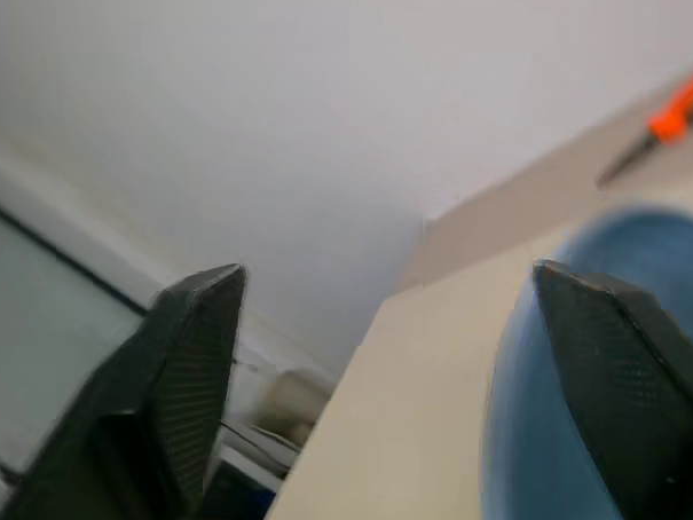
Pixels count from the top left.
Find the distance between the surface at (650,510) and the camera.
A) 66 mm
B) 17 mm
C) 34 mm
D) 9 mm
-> A
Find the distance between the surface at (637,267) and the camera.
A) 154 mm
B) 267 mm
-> A
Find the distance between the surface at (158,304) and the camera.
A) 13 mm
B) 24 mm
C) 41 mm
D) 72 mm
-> D
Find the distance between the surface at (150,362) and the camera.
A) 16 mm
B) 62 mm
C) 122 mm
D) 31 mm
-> B
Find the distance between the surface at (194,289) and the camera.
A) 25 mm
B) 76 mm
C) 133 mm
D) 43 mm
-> B
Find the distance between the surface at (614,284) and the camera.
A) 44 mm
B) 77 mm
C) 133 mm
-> B
